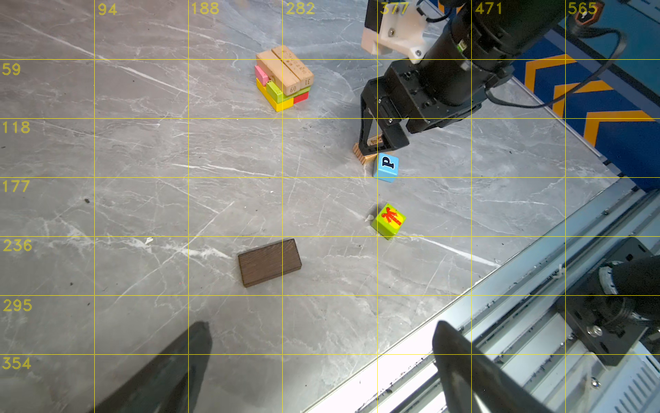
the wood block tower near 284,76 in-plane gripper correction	Left by 4.8 centimetres, then up by 8.8 centimetres.
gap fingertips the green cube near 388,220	20.0 centimetres.
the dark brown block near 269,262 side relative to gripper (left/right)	Left.
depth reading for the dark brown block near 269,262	23.8 centimetres.
